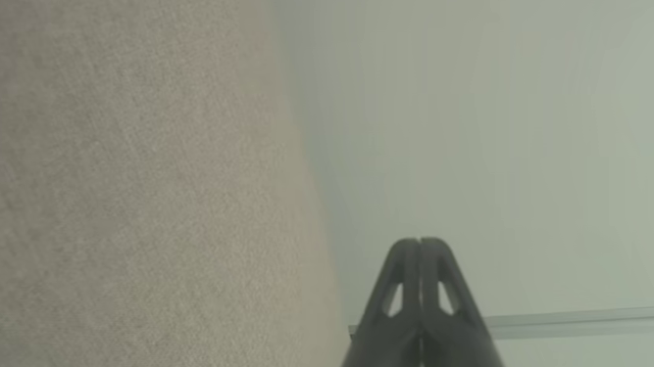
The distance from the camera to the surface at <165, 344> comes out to 0.238m.
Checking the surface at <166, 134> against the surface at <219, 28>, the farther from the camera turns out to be the surface at <219, 28>.
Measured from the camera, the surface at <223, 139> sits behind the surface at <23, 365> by 0.128m.
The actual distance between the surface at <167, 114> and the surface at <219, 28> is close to 0.087m.
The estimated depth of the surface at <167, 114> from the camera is 0.253m.
